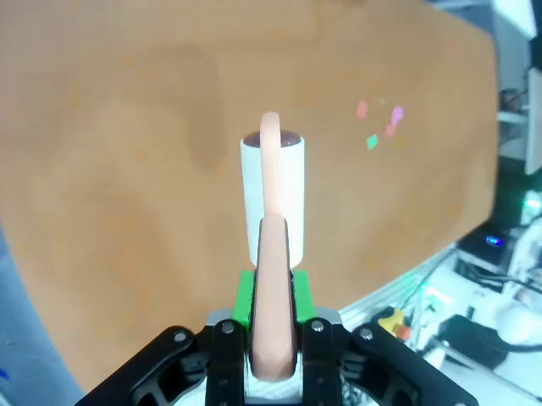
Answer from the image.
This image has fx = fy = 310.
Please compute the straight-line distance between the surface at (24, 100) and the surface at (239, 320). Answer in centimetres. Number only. 32.7
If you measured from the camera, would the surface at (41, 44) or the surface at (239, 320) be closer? surface at (239, 320)
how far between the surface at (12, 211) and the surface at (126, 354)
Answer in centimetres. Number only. 24.7
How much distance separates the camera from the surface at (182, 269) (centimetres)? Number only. 38.4
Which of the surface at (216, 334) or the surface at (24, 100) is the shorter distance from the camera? surface at (216, 334)
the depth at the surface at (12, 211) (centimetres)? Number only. 25.9
